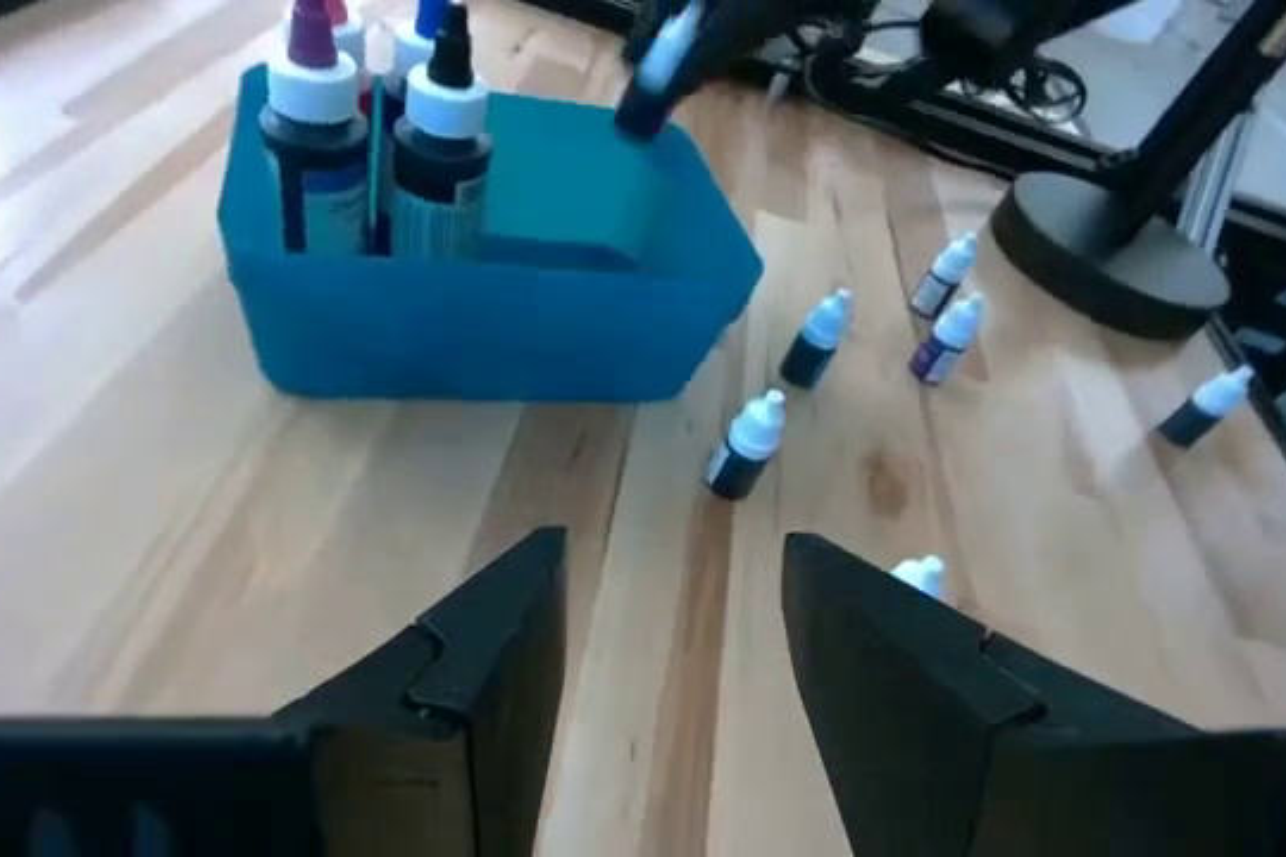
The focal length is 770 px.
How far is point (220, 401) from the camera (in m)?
0.264
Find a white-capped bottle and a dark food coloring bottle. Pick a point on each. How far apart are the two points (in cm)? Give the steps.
White-capped bottle: at (951, 270), depth ≈ 40.6 cm
Dark food coloring bottle: at (748, 443), depth ≈ 27.6 cm
Gap in the image plane ≈ 15.8 cm
Depth gap = 40.6 − 27.6 = 13.0 cm
Distance = √(gap in the image plane² + depth gap²) = √(15.8² + 13.0²) = 20.5 cm
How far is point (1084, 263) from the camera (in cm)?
46.9
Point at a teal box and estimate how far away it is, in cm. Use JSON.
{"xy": [591, 308], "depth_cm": 27.0}
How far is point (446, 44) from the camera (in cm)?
25.2
